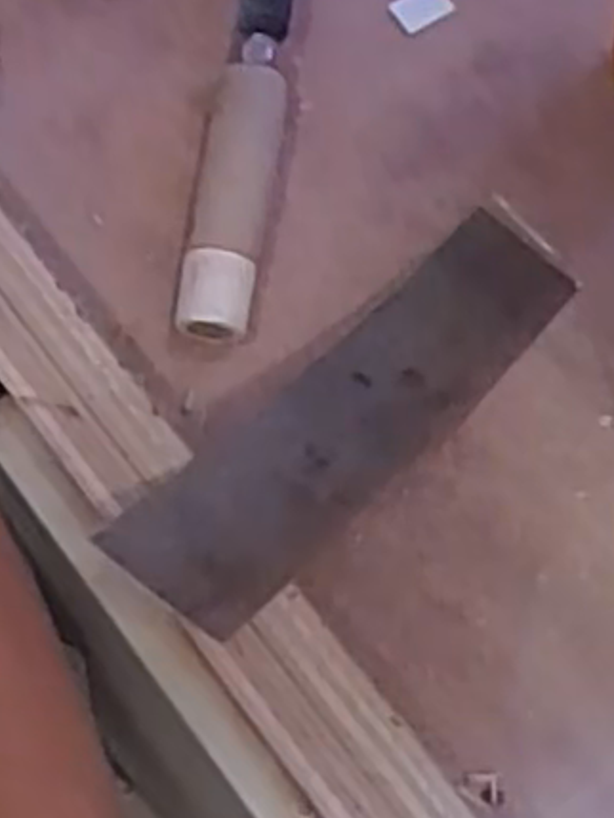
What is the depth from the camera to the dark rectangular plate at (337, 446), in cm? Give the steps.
Opposite edges: (153, 594), (540, 238)
Actual size across the view ≈ 18.1 cm
Size in pixels = √((540 - 153)² + (594 - 238)²) = 526 px
Focal length ≈ 1310 px
Distance from the camera = focal length × actual size / size in pixels = 1310 × 18.1 / 526 = 45.1 cm
